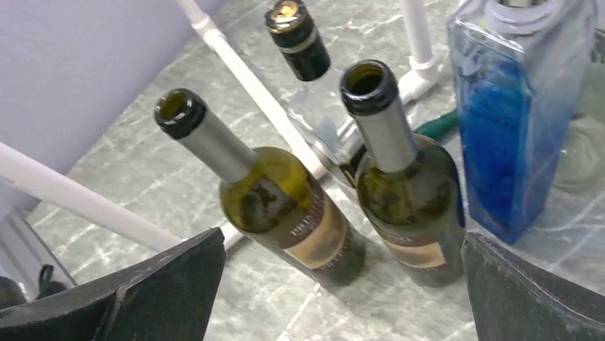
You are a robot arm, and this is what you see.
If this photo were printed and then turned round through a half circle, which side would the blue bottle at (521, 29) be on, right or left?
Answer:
Left.
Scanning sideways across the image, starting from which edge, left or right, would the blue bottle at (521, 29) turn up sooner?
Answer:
Right.
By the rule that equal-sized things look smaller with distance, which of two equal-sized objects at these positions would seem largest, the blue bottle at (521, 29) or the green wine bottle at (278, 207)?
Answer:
The blue bottle.
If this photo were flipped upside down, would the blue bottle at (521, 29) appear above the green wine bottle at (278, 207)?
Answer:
No.
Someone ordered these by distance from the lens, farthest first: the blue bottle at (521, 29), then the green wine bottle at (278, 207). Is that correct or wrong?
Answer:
Wrong.
